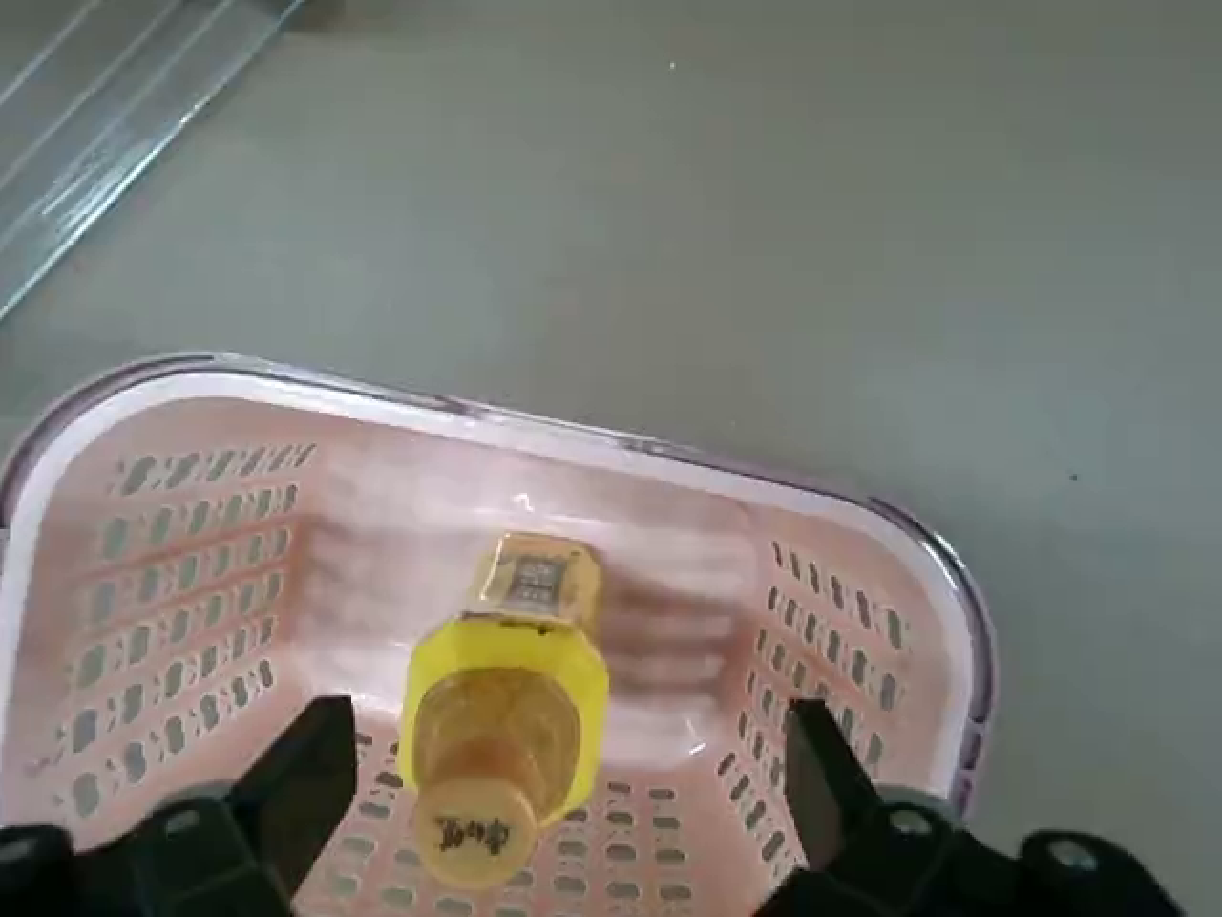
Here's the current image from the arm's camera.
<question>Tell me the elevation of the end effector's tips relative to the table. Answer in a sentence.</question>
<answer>The fingertips are 235 millimetres off the table.</answer>
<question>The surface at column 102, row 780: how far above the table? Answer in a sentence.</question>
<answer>Relative to the table, the height of the surface at column 102, row 780 is 136 millimetres.</answer>
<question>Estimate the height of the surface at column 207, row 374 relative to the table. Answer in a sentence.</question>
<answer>The surface at column 207, row 374 is 172 millimetres above the table.</answer>
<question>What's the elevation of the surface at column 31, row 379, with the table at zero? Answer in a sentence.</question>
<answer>Relative to the table, the height of the surface at column 31, row 379 is 0 millimetres.</answer>
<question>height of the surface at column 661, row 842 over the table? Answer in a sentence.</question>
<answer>The surface at column 661, row 842 is 69 millimetres above the table.</answer>
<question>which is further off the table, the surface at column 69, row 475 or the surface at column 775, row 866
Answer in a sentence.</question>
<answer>Of the surface at column 69, row 475 and the surface at column 775, row 866, the surface at column 69, row 475 is higher.</answer>
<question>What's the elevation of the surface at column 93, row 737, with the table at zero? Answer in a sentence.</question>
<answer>Measured up from the table, the surface at column 93, row 737 is at 140 millimetres.</answer>
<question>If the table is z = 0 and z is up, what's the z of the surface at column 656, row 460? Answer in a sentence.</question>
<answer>Relative to the table, the height of the surface at column 656, row 460 is 169 millimetres.</answer>
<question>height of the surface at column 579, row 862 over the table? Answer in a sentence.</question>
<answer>Measured up from the table, the surface at column 579, row 862 is at 86 millimetres.</answer>
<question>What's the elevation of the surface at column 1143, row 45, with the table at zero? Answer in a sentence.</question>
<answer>The surface at column 1143, row 45 is 0 millimetres above the table.</answer>
